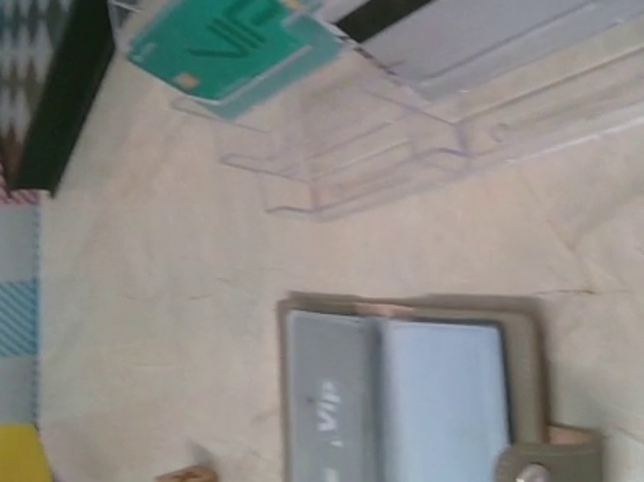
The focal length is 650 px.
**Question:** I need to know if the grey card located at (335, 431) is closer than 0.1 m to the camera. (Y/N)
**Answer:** N

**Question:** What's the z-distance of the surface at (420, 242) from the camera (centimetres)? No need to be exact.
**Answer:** About 28 cm

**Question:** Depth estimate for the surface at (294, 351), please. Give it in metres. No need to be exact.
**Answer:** About 0.33 m

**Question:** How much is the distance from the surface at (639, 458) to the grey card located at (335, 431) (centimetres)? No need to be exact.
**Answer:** About 14 cm

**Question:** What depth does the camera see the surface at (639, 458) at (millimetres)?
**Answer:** About 206 mm

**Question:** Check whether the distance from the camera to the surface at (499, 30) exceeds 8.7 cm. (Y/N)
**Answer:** Y

